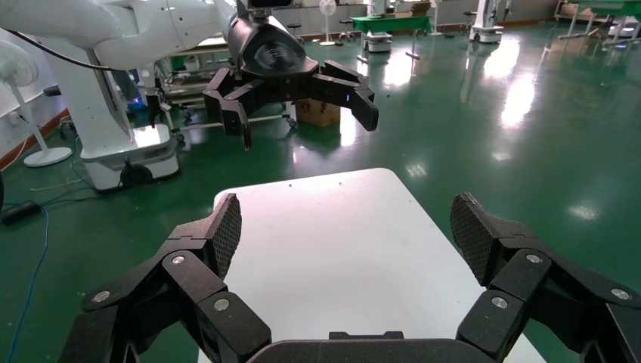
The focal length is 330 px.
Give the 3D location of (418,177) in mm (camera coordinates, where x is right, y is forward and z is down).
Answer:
(643, 2215, -53)

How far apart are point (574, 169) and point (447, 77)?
2125 mm

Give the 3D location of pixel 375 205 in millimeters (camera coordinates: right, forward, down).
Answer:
(146, 919, 56)

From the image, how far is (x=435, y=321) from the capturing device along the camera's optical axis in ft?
2.025

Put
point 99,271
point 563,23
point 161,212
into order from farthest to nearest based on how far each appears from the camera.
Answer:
point 563,23, point 161,212, point 99,271

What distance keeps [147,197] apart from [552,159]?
2.793 m

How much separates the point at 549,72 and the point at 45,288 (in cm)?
513.7

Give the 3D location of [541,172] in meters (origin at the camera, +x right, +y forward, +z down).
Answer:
(1.474, 2.202, -0.084)

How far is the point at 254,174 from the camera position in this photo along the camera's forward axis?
2304 mm

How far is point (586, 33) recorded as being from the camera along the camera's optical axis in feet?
18.199

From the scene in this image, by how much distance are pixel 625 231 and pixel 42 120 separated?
4.506m

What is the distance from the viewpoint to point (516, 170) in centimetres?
223.8

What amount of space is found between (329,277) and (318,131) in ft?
7.350

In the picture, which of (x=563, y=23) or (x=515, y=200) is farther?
(x=563, y=23)

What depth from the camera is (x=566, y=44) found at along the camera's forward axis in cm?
513.4

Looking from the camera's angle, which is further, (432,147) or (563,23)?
(563,23)

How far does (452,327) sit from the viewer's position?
1.995ft

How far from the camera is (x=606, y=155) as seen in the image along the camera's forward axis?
234.7cm

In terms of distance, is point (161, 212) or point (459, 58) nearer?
point (161, 212)

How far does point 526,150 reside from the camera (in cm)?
246.6

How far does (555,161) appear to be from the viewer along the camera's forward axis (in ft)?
7.597

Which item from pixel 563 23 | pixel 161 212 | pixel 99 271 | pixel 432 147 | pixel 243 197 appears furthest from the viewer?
pixel 563 23

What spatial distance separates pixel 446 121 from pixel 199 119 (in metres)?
2.316
